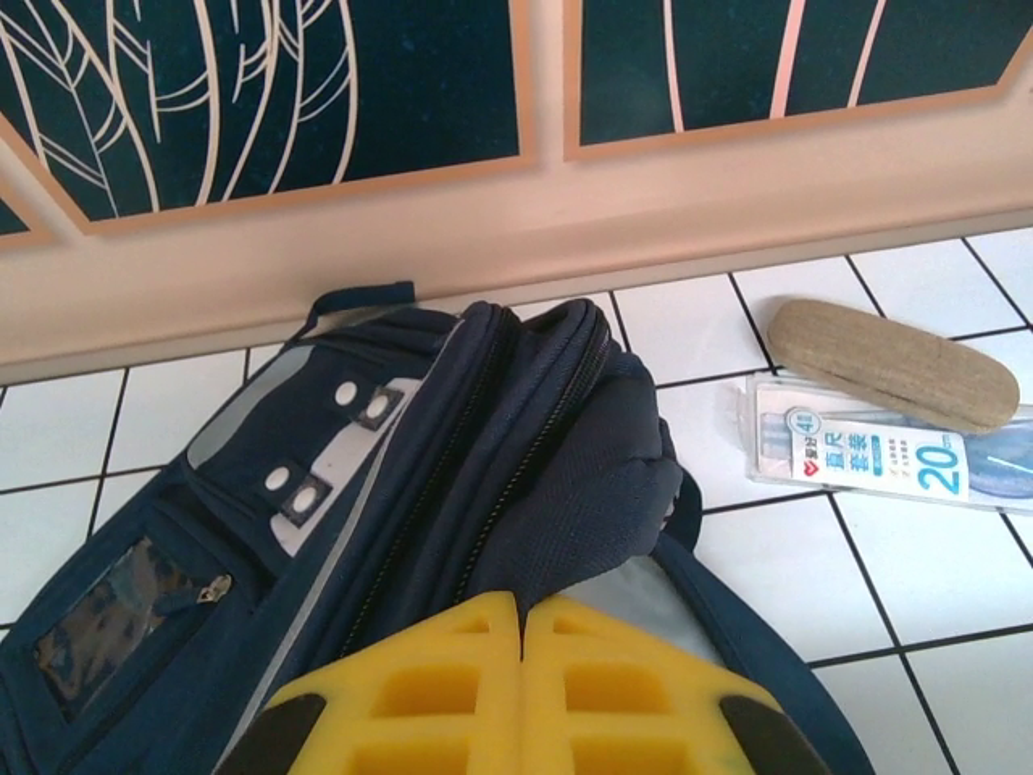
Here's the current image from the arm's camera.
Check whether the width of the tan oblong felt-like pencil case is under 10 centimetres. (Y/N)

Y.

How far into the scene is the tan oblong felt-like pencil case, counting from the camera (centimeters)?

42.2

